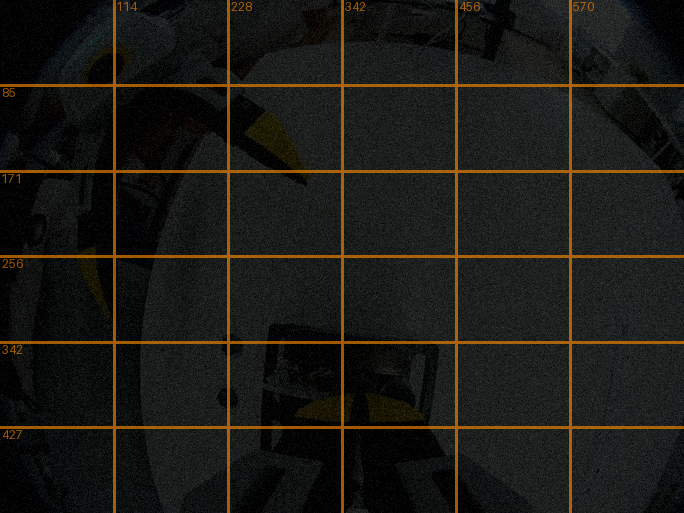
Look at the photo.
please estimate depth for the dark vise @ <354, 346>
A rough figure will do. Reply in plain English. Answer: Somewhere near 6 in.
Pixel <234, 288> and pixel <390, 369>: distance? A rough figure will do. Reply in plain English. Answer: I'd say 6 in.
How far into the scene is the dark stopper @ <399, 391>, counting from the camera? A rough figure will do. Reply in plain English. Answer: The depth is 5 in.
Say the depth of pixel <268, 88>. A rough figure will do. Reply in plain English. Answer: Estimated at 12 in.
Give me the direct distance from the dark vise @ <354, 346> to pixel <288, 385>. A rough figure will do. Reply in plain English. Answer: I get 2 in.
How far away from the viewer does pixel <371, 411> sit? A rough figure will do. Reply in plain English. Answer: The camera is 3 in from pixel <371, 411>.
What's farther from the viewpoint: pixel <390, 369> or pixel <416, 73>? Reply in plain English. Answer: Pixel <416, 73> is more distant.
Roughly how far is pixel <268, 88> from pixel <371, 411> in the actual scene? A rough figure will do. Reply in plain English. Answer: Close to 17 in.
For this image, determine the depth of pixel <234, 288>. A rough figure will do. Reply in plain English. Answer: Its depth is about 8 in.
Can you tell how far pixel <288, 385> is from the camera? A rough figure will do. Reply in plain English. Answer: The depth is 5 in.
